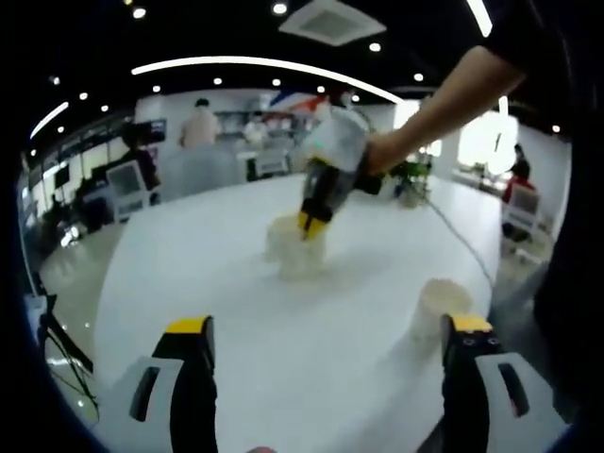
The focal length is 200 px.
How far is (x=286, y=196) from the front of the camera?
0.869 metres

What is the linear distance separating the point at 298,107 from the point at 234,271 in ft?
19.278

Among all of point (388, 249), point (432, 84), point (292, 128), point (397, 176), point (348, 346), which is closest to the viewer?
point (348, 346)

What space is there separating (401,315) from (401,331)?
0.035 metres

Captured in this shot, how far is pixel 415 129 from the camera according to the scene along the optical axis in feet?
0.805

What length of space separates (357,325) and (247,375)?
0.594 feet

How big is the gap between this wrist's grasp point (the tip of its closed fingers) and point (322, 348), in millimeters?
170

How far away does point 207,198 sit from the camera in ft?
2.763

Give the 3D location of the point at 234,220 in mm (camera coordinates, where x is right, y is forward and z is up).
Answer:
(-292, 624, 39)

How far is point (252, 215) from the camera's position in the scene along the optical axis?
26.26 inches

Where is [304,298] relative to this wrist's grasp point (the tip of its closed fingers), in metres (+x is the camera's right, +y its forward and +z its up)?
(-0.029, 0.214, -0.066)

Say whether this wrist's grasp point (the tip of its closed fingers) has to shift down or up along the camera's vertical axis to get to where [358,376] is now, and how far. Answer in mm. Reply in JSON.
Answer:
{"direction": "down", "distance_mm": 137}

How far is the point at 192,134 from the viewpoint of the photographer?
173.2 cm

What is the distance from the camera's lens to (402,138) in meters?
0.258

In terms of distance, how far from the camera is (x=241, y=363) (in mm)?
214

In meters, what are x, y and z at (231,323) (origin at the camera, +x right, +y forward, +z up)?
(-0.145, 0.275, -0.146)

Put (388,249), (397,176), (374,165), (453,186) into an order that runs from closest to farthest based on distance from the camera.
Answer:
(374,165), (388,249), (397,176), (453,186)

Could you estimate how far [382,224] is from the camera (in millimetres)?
640

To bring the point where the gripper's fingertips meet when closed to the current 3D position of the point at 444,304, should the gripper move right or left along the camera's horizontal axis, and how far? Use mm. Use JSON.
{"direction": "right", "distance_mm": 150}

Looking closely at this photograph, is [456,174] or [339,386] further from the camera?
[456,174]

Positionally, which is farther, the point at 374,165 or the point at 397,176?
the point at 397,176

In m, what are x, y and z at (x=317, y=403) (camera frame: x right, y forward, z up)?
(-0.005, 0.174, -0.204)

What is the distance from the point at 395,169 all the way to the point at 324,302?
66.1 centimetres

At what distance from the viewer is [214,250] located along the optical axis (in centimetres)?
45.6

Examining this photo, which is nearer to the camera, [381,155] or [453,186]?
[381,155]

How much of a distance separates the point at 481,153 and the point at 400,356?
5.528 meters

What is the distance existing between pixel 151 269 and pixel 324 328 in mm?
435
